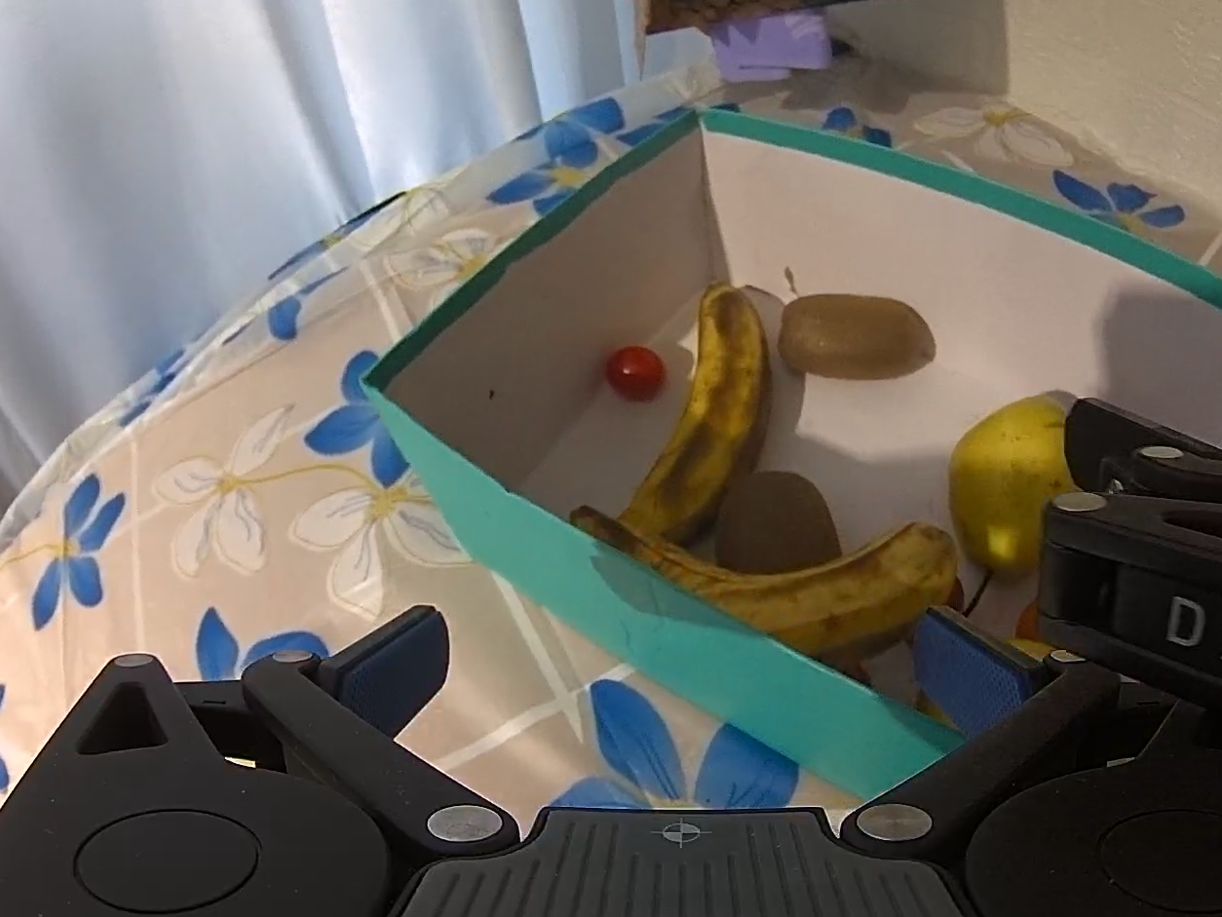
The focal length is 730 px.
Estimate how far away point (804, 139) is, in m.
0.304
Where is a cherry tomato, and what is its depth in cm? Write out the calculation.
Pixel: (633, 371)
Edge pixels: (613, 351), (657, 395)
Apparent size = √((657 − 613)² + (395 − 351)²) = 62 px
Physical size ≈ 2.9 cm
Distance from the camera = focal length × physical size ÷ apparent size = 730 × 2.9 ÷ 62 = 34.1 cm
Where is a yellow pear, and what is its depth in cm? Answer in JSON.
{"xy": [1009, 484], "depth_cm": 24.6}
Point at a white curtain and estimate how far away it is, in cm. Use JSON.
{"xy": [188, 36], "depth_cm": 34.9}
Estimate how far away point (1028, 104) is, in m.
0.488
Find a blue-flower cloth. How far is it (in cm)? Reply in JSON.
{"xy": [219, 475], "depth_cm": 36.1}
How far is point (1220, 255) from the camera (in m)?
0.369
